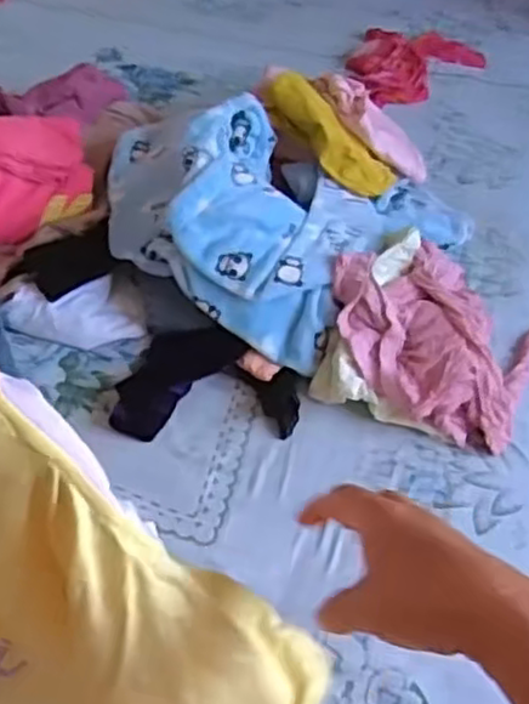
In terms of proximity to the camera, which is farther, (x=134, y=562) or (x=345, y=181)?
(x=345, y=181)

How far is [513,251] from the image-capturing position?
1413mm

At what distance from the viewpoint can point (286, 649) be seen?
50.4cm

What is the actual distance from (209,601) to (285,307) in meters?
0.719

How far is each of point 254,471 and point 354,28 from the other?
3.854ft

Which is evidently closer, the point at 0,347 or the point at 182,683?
the point at 182,683

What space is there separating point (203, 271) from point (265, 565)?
1.263 ft

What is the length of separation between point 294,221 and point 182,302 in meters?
0.195

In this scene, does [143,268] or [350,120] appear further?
[350,120]

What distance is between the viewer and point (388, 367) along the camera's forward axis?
3.622ft

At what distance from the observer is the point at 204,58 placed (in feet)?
5.604

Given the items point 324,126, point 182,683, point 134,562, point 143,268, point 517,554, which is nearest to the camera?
point 134,562

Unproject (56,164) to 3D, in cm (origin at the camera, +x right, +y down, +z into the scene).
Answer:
(-30.6, -27.6, 118.1)

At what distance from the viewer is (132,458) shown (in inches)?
40.29

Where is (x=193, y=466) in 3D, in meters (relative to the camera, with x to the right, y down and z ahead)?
(-0.090, 0.146, 1.035)

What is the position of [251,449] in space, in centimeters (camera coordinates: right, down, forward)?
(-1.7, 12.7, 106.8)

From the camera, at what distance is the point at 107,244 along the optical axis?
1.172 metres

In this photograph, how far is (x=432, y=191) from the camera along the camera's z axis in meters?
1.478

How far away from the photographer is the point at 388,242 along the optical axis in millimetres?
1205

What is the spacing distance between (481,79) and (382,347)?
2.952 feet

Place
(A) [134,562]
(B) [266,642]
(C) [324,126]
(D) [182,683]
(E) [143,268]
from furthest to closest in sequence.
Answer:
(C) [324,126] > (E) [143,268] > (B) [266,642] > (D) [182,683] > (A) [134,562]

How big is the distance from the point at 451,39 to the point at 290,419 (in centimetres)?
110.7

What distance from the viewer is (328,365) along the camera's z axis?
3.676ft
